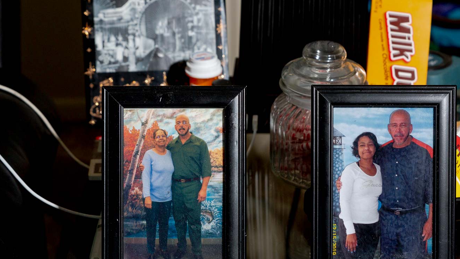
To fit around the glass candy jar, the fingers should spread 10cm.
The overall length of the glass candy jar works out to 16cm.
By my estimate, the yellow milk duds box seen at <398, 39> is 115cm from the camera.
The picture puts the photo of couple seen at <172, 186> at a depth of 97cm.
